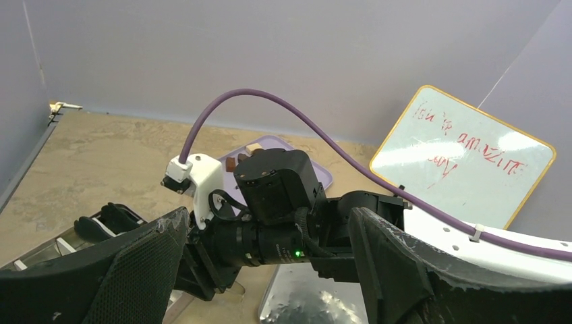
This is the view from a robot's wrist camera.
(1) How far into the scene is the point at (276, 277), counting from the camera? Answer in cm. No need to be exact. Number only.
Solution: 48
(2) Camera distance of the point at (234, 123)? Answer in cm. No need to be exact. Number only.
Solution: 79
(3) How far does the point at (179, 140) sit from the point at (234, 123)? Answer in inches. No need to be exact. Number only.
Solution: 7
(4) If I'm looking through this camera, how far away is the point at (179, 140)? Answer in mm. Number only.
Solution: 676
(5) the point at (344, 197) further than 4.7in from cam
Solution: Yes
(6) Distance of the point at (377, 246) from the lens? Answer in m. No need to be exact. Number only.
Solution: 0.12
